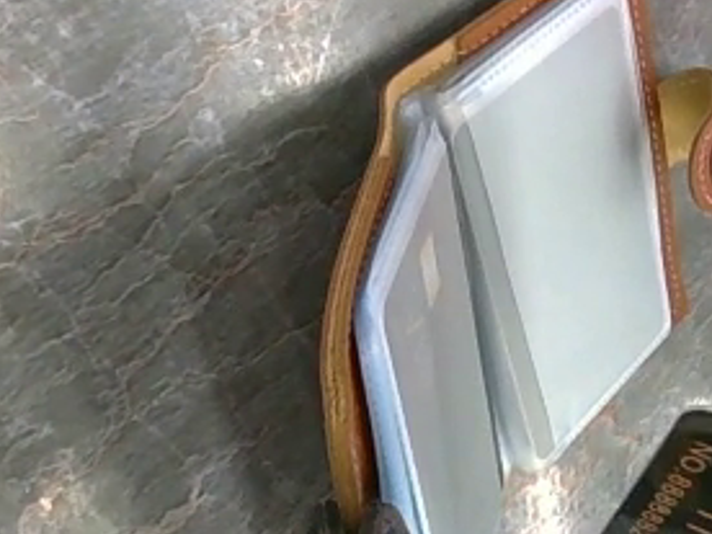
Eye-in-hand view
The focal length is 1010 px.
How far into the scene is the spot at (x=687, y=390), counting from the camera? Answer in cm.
28.5 centimeters.
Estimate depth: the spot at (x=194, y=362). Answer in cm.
17.9 centimeters.
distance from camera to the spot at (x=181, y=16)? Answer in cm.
16.7 centimeters.
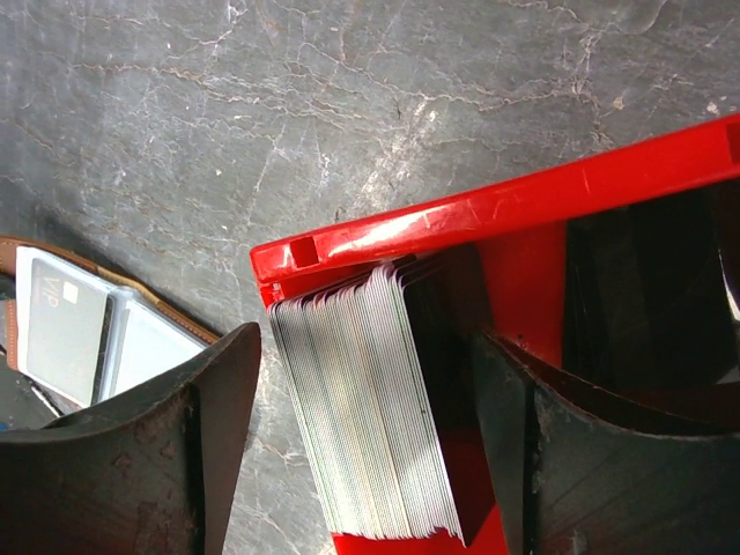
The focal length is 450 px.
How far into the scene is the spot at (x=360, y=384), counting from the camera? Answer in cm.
13.4 centimeters.
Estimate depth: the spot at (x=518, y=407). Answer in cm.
9.7 centimeters.
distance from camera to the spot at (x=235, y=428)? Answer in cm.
11.9 centimeters.
